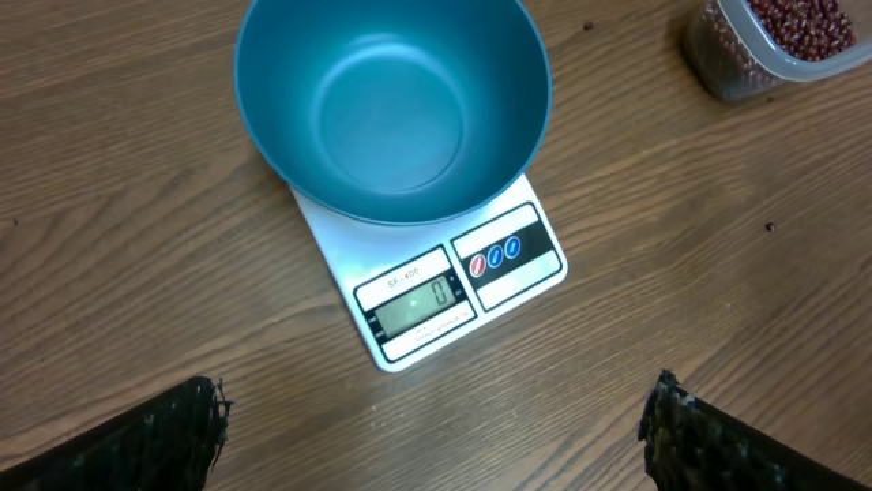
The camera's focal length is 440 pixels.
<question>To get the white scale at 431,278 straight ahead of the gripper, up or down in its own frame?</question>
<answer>Down.</answer>
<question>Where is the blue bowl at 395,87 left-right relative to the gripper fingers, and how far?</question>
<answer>Left 1.1 inches.</answer>
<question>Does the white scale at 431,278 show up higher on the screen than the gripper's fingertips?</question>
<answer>Yes.</answer>
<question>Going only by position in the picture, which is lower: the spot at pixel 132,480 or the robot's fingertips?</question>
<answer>The spot at pixel 132,480.</answer>
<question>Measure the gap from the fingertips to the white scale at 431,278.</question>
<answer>8.0 inches.</answer>
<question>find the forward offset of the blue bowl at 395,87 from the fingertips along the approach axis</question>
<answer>9.6 inches.</answer>
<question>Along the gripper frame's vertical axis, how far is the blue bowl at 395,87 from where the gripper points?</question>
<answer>Up 1.5 inches.</answer>
